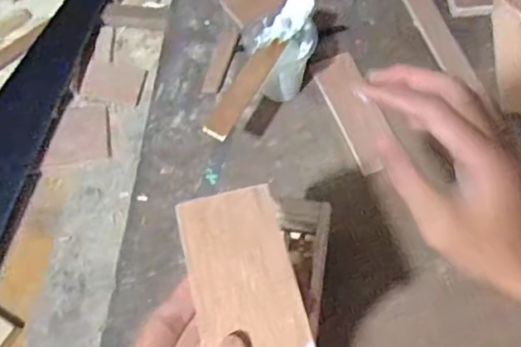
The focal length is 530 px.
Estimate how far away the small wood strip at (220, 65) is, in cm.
61.8
